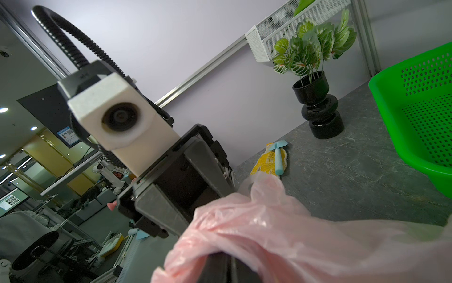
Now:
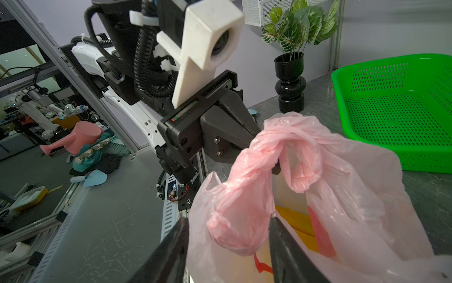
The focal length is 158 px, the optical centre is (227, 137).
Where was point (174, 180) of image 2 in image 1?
hidden
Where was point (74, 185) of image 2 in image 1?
[130, 237]
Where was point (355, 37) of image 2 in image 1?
[392, 32]
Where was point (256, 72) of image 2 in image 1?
[280, 101]
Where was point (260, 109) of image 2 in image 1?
[291, 139]
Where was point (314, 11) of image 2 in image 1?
[324, 28]
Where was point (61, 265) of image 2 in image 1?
out of view
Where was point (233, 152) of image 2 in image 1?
moved
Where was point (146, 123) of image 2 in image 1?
hidden
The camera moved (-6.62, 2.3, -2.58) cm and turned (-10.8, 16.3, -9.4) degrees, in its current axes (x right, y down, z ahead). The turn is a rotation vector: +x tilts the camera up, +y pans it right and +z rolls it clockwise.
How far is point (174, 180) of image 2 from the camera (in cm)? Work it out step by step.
Match in image 1: hidden, so can't triangulate
Depth by eye ≈ 50.8 cm
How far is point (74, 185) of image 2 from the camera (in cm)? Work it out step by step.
Match in image 1: (130, 237)
Lens distortion: small, but non-square pixels can throw off triangulation
Depth by eye ≈ 68.4 cm
